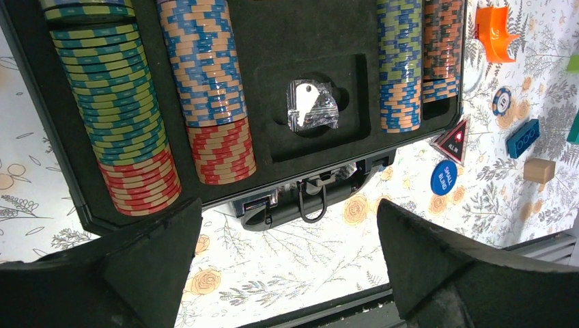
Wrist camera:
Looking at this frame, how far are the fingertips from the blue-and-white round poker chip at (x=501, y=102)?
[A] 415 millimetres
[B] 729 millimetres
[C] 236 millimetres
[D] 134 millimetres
A
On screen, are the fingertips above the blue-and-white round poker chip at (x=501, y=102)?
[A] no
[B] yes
A
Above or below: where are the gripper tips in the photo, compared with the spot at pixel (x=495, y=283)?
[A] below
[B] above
B
